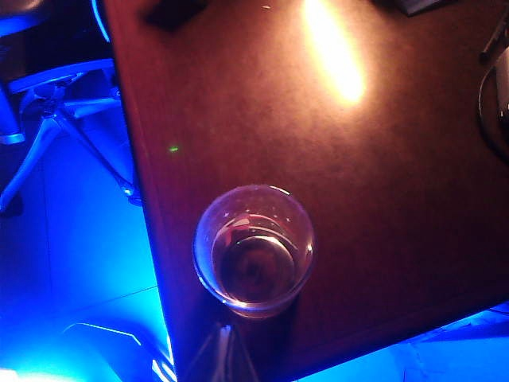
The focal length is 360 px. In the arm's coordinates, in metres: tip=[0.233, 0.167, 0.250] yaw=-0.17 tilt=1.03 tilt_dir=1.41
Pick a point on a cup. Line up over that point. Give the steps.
Cup: pixel (253, 258)
Spot straight below the gripper: (250, 363)
Offset right in the image ≈ -0.001 m
Offset up in the image ≈ 0.081 m
Image right, in the arm's axes = (cos(yaw), sin(yaw)) = (cos(-0.17), sin(-0.17)) = (0.986, -0.169)
Image up, in the arm's axes = (-sin(yaw), cos(yaw)) = (0.169, 0.986)
Move = offset right · image right + offset up · image up = -0.001 · (0.986, -0.169) + 0.081 · (0.169, 0.986) = (0.013, 0.080) m
Target = tip + move = (0.233, 0.167) + (0.013, 0.080) = (0.246, 0.247) m
Length of the move = √(0.013² + 0.080²) = 0.081 m
Already lined up (within 0.02 m)? 0.081 ≥ 0.02, so no
